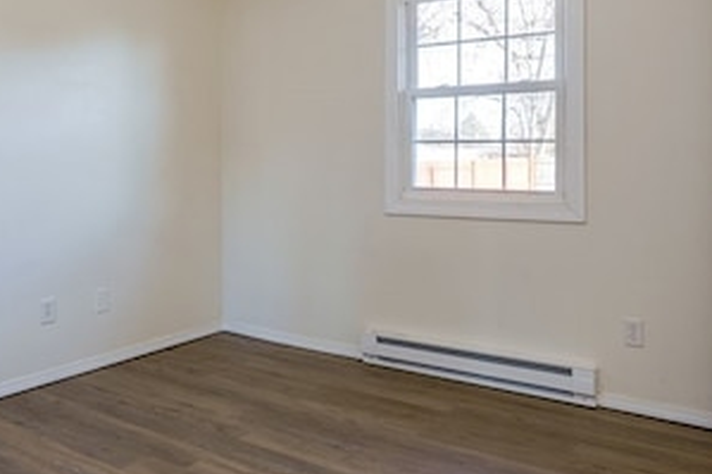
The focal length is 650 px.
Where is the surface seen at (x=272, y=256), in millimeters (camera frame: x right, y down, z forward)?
(-567, 104, 4404)

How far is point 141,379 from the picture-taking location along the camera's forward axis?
11.9ft

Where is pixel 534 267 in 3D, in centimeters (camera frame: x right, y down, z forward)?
(91, 14, 346)

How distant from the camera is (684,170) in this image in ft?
9.96

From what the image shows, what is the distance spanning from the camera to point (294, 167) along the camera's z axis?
425 cm

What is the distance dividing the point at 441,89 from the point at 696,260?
1550mm

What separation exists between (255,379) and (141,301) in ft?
3.16

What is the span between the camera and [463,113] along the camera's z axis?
368cm

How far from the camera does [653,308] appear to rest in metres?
3.18

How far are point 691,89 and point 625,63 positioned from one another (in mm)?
315

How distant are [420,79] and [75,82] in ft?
6.49

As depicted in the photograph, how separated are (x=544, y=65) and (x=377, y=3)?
1.07 meters

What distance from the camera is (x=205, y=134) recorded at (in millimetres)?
4434

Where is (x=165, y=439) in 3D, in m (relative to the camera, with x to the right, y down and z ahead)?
(-0.82, 0.85, 2.90)

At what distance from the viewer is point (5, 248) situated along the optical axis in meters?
3.32

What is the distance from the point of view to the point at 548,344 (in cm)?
346

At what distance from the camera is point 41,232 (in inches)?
137

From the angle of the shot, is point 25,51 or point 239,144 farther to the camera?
point 239,144

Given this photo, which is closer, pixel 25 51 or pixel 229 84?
pixel 25 51

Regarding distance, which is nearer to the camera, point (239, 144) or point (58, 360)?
point (58, 360)

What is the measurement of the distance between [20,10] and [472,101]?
2477 mm
